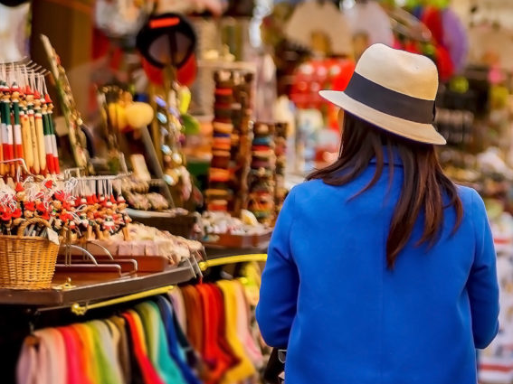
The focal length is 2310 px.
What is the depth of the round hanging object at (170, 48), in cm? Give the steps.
Endpoints: (164, 13), (164, 85)
Physical size ≈ 30.5 cm
Size in pixels = 85 - 13 = 72 px
Distance = focal length · physical size / size in pixels = 2310 · 30.5 / 72 = 978.5 cm
